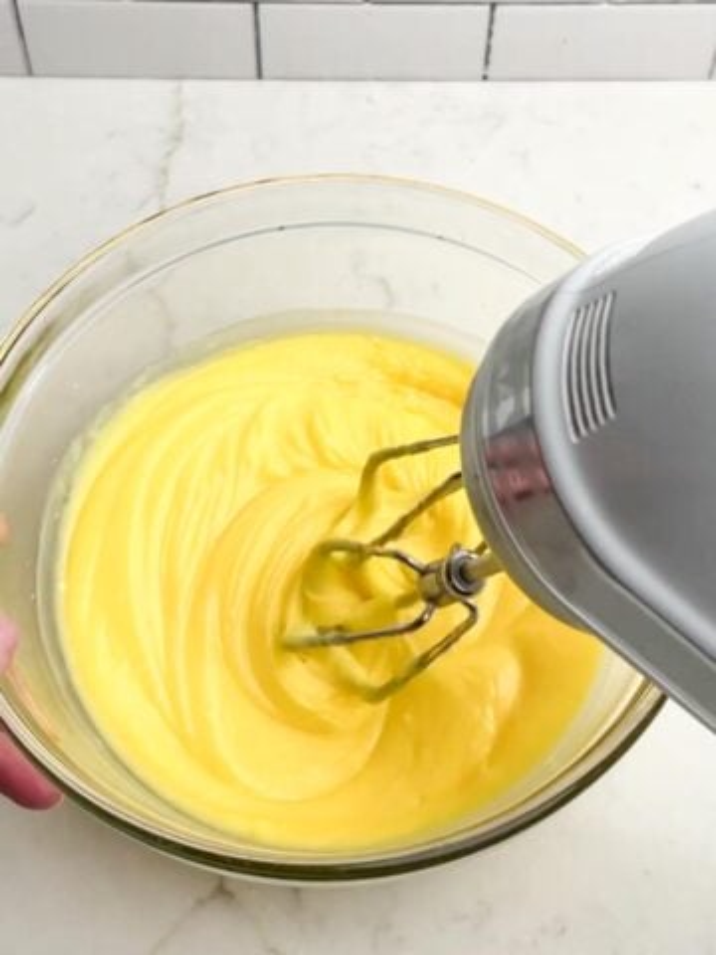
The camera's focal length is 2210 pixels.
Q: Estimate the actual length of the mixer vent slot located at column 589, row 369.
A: 3.3 cm
